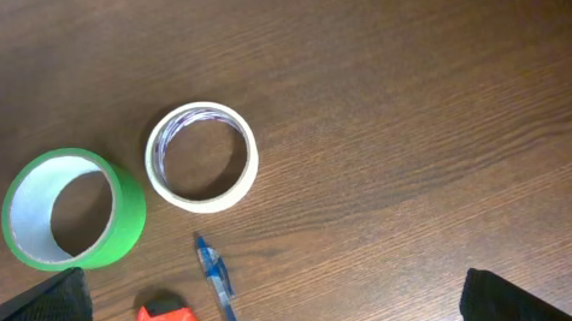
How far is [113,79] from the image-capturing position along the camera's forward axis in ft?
1.173

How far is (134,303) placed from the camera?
12.22 inches

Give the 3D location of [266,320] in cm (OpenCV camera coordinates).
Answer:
(-1.5, 12.4, 30.7)

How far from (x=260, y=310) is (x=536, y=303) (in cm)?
25.9

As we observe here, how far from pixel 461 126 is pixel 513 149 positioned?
0.152ft

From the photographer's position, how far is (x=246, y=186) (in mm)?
316

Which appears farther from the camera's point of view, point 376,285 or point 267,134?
point 267,134

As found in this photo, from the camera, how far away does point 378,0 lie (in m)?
0.373

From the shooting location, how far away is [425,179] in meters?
0.330

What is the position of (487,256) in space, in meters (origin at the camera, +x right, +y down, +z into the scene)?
(0.160, 0.076, 0.315)

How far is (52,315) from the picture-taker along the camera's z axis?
0.079m

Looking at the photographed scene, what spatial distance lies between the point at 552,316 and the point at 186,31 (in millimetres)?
364

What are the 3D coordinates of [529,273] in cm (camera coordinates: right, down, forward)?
(19.1, 8.9, 31.2)

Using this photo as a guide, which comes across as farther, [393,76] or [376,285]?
[393,76]

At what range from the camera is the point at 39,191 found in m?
0.305

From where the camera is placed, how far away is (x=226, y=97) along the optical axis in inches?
13.82

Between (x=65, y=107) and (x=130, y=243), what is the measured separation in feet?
0.472

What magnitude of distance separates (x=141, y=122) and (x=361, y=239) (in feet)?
0.710

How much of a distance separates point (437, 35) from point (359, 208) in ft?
0.593

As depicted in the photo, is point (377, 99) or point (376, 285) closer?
point (376, 285)

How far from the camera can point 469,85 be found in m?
0.350
